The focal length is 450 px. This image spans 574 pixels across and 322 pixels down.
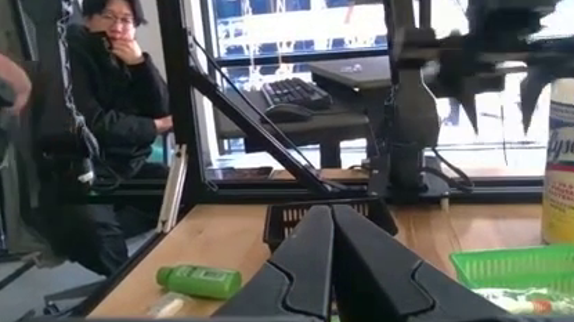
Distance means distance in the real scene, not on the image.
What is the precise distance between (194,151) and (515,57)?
51.4 cm

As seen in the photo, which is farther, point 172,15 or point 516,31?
point 172,15

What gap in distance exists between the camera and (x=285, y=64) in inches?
136.72

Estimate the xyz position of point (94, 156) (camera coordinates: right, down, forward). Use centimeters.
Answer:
(-36.7, -0.8, 85.7)

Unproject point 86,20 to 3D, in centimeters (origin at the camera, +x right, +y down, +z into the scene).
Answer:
(-71.7, -50.5, 158.2)

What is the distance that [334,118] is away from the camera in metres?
1.063

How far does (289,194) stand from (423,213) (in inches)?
8.54

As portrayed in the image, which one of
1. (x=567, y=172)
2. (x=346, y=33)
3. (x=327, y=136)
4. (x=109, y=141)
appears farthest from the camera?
(x=346, y=33)

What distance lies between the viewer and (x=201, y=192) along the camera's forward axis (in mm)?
771

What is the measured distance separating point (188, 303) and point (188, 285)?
19 mm

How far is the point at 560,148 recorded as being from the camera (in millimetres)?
502

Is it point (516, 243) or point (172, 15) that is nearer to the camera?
point (516, 243)

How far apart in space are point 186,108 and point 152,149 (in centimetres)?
106.8

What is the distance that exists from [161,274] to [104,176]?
408 mm

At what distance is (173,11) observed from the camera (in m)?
0.681

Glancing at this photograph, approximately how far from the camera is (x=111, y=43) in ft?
5.220

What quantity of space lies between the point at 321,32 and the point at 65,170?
9.186ft

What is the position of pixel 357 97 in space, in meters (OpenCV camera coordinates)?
(0.170, -0.154, 1.073)

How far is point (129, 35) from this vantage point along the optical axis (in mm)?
1605

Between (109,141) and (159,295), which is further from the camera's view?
(109,141)

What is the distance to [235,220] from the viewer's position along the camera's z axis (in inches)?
27.69

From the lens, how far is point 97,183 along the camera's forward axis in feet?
2.760

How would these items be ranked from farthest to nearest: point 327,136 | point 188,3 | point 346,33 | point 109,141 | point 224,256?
point 346,33 > point 109,141 > point 327,136 > point 188,3 > point 224,256
